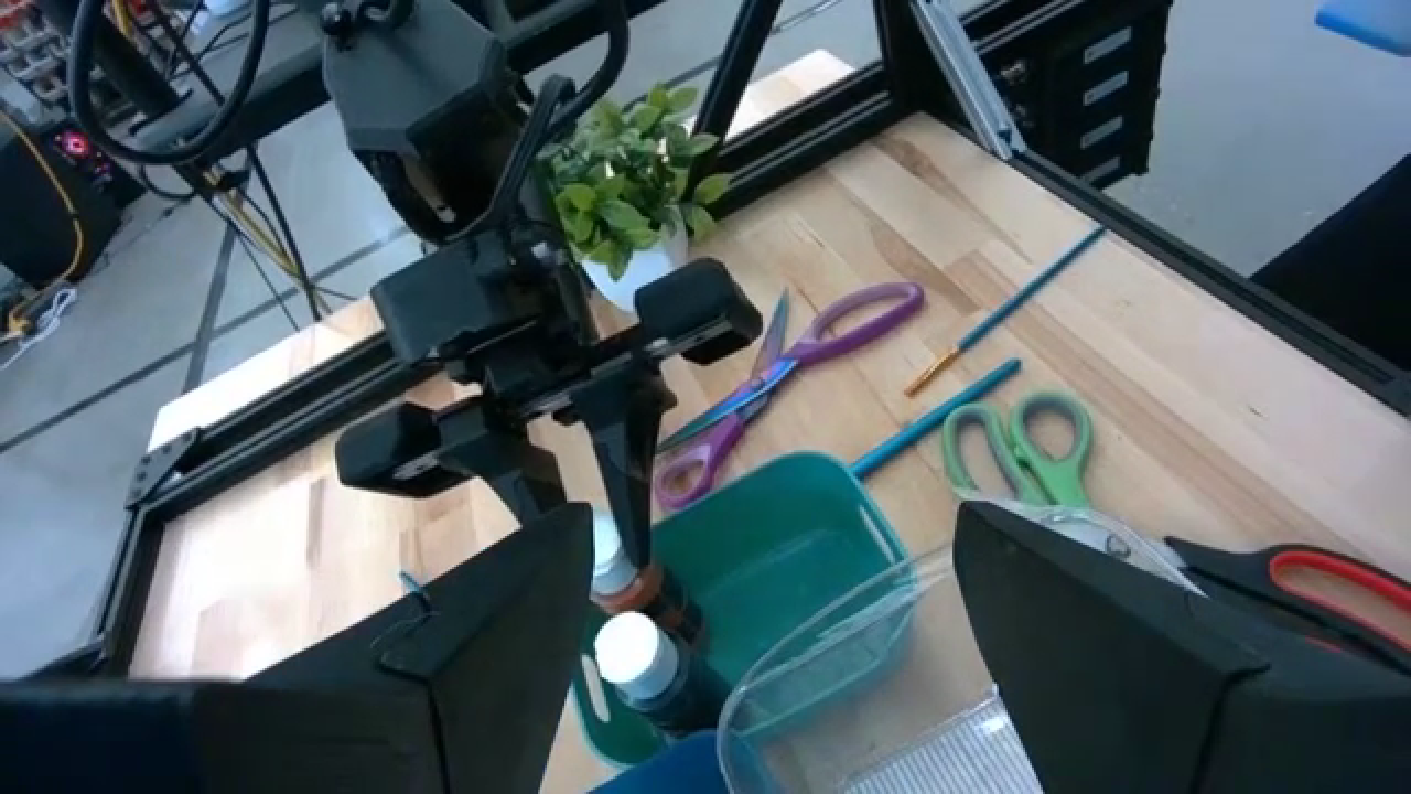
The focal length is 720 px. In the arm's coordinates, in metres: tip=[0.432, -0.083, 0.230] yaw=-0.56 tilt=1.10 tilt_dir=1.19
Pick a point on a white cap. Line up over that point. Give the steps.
White cap: pixel (640, 660)
Where the gripper would land: below the image
Offset right in the image ≈ -0.091 m
Offset up in the image ≈ 0.045 m
Image right, in the arm's axes = (cos(yaw), sin(yaw)) = (cos(-0.56), sin(-0.56)) = (0.847, -0.531)
Image up, in the arm's axes = (-sin(yaw), cos(yaw)) = (0.531, 0.847)
Move = offset right × image right + offset up × image up = -0.091 × (0.847, -0.531) + 0.045 × (0.531, 0.847) = (-0.053, 0.086) m
Goal = tip + move = (0.432, -0.083) + (-0.053, 0.086) = (0.379, 0.003) m
Length of the move = √((-0.053)² + 0.086²) = 0.101 m
Lined up to begin with (within 0.02 m)? 0.101 ≥ 0.02, so no
